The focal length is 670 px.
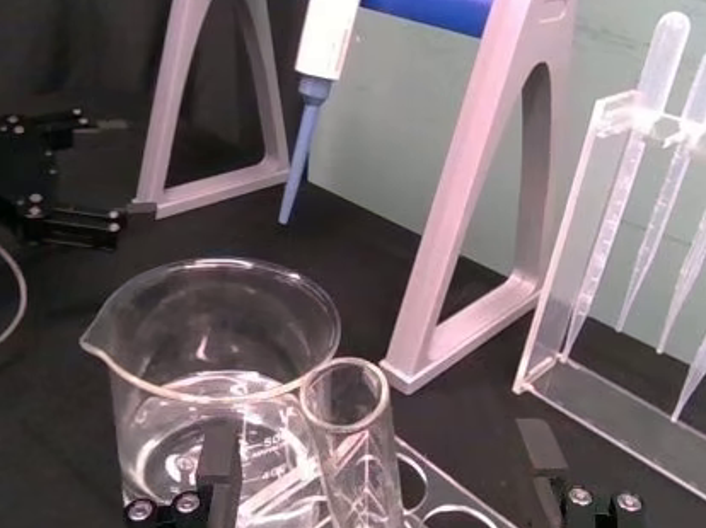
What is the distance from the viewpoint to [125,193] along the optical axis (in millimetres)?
602

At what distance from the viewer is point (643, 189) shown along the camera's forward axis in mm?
740

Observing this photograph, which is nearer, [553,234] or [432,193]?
[553,234]

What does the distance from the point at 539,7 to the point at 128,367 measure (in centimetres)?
26.5

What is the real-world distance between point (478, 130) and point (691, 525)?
234 mm

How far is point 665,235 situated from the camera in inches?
28.86

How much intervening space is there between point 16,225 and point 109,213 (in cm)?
5.0

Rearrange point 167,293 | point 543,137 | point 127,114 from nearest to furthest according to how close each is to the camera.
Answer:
point 167,293
point 543,137
point 127,114

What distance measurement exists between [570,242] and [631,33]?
427mm

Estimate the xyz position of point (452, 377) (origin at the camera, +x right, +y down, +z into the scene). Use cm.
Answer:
(6.4, 7.2, 43.7)

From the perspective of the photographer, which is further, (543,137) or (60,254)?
(60,254)

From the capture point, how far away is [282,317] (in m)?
0.308

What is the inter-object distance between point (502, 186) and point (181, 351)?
629mm

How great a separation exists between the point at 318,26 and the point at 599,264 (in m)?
0.215

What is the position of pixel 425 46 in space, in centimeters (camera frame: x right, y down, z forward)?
(9.4, -28.4, 86.8)

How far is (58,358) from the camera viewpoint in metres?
0.408

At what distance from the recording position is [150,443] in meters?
0.247

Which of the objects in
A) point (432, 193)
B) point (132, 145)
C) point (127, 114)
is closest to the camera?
point (132, 145)

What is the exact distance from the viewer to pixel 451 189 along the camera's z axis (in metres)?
0.376

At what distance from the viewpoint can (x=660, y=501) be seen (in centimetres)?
36.8

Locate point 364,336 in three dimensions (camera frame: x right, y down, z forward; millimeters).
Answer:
(7, 50, 467)

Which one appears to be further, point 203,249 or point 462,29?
point 203,249

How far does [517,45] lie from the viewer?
1.116 ft
